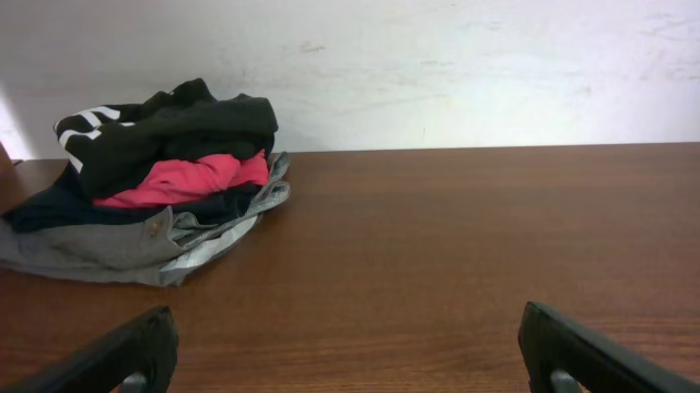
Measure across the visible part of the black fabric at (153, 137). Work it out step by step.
True span ≈ 21.2 cm
Edge pixels: (71, 159), (270, 106)
Span in pixels = √((270 − 71)² + (159 − 106)²) = 206 px
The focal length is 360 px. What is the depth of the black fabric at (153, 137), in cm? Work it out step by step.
Depth = focal length × true span / span in pixels = 360 × 21.2 / 206 = 37.0 cm
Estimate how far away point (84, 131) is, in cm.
37.8
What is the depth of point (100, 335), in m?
0.296
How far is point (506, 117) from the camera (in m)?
0.600
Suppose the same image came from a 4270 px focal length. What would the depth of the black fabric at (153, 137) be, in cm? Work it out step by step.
Depth = focal length × true span / span in pixels = 4270 × 21.2 / 206 = 439.4 cm
